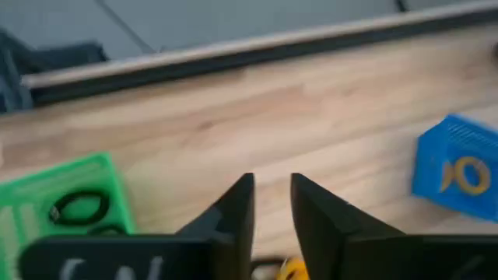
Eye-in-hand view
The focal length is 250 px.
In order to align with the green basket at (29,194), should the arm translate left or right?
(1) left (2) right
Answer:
1
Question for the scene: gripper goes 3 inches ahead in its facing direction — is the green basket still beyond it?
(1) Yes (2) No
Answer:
1
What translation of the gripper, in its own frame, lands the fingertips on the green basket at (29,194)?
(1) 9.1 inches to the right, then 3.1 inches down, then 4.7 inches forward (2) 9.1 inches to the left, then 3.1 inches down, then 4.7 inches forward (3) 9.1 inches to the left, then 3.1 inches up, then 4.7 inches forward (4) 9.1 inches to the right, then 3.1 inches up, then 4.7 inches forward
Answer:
2
